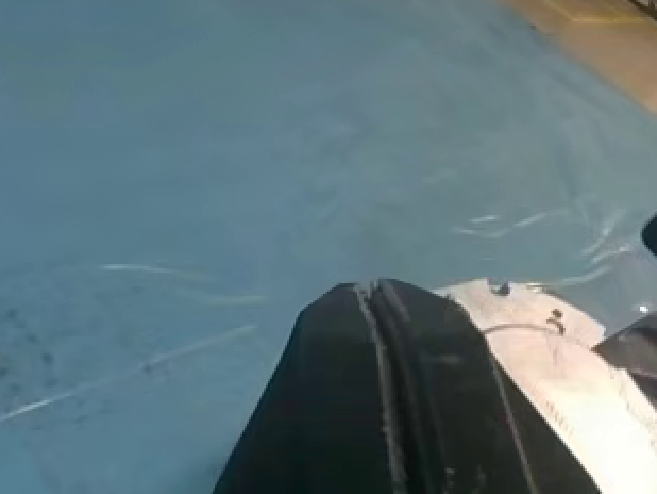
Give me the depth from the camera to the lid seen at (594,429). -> approx. 19.1 cm
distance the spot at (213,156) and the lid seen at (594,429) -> approx. 18.7 cm
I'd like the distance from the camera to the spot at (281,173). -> approx. 33.9 cm
